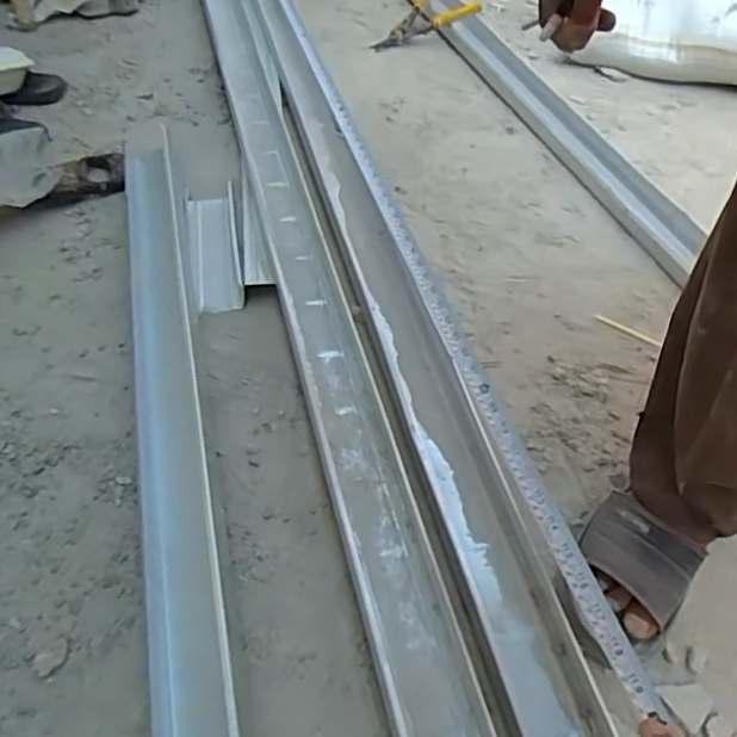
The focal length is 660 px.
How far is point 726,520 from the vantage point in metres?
0.63

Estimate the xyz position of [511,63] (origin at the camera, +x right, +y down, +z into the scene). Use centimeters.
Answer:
(29.6, -63.4, 138.0)

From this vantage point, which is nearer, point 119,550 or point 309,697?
point 309,697

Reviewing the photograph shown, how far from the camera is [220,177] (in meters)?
1.14

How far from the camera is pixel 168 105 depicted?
131.3 cm

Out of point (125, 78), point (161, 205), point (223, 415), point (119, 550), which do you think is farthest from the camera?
point (125, 78)

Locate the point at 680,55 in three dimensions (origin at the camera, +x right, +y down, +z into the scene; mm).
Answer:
(608, -610, 1294)

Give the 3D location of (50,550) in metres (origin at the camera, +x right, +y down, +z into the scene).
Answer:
(-0.331, 0.190, 0.692)

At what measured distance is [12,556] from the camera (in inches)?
26.88

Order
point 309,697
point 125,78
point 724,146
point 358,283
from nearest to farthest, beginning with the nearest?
point 309,697
point 358,283
point 724,146
point 125,78

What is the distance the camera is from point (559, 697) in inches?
23.26

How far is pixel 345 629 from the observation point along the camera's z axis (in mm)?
643

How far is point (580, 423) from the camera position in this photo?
0.79 meters

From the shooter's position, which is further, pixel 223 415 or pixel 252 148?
pixel 252 148

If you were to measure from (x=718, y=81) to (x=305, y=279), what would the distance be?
0.95 metres

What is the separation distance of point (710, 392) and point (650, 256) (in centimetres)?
52.4

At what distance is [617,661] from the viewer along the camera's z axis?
1.497 feet

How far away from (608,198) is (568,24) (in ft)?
1.78

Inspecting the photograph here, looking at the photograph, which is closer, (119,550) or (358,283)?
(119,550)

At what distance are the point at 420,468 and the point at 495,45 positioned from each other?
3.567ft

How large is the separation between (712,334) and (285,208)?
69.0 cm

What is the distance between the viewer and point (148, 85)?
1364 mm

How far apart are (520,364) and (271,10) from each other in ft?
3.68
